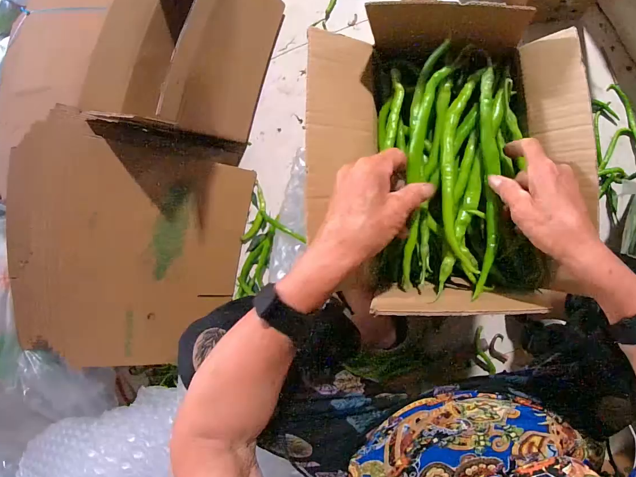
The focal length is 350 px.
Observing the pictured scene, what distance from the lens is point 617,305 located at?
19.9 cm

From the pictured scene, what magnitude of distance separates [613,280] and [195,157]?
27.07 inches

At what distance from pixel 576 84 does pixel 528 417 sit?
37.3cm

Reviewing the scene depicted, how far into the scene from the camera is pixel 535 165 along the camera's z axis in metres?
0.26

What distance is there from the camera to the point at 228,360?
25.0cm

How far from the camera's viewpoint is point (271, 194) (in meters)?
0.76

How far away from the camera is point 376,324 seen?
2.017 feet

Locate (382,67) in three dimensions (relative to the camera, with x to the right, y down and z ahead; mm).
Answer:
(73, -204, 376)

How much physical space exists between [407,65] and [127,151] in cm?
51.3

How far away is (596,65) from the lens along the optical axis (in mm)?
515

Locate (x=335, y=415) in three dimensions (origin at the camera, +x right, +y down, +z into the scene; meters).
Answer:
(0.015, 0.216, 0.385)

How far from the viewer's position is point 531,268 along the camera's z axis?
0.32 meters

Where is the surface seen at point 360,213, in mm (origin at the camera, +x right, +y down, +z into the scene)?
(33, -19, 273)

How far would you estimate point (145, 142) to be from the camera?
0.59 m

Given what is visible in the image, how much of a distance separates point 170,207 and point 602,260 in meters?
0.68

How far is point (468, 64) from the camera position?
13.32 inches
